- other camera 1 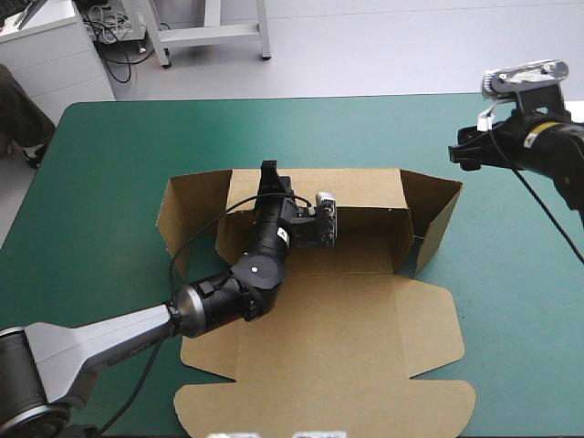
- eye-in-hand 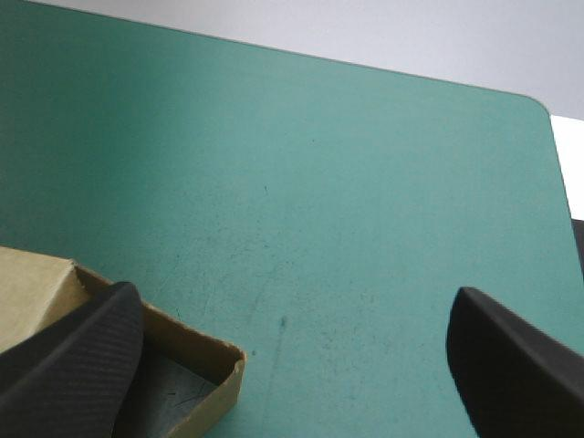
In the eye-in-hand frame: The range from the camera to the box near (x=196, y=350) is 34 centimeters.
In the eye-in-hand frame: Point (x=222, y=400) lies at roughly 32 centimeters from the camera.
